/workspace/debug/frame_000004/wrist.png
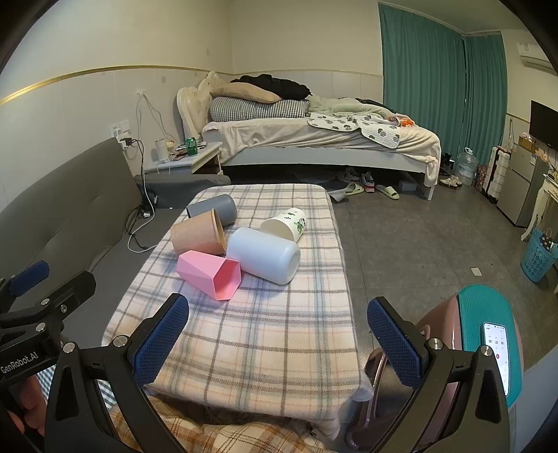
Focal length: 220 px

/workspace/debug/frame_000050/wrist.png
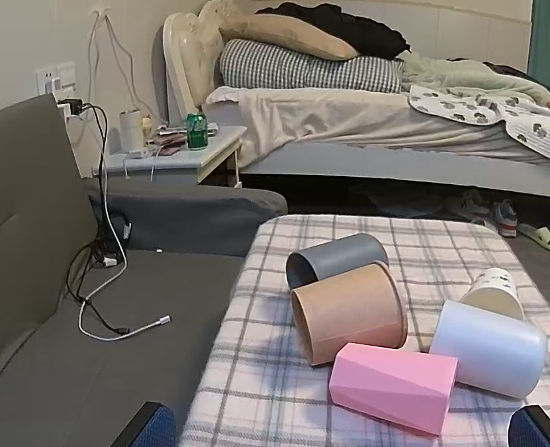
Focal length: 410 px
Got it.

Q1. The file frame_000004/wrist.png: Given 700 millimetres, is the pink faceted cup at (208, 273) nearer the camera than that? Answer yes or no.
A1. yes

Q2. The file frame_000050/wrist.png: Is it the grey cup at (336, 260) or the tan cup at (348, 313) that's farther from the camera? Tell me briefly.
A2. Probably the grey cup.

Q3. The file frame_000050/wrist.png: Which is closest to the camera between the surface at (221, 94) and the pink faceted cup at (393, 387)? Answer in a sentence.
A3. That's the pink faceted cup at (393, 387).

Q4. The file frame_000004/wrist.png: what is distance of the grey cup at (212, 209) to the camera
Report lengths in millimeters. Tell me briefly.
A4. About 377 millimetres from the camera.

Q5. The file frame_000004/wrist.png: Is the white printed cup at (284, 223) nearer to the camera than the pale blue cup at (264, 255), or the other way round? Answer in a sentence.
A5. It's the pale blue cup.

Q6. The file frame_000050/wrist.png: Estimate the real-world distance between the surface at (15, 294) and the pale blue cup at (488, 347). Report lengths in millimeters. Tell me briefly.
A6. Just about 837 millimetres.

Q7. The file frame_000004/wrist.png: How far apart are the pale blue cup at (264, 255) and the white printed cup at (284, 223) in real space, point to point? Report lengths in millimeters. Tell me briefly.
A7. About 75 millimetres.

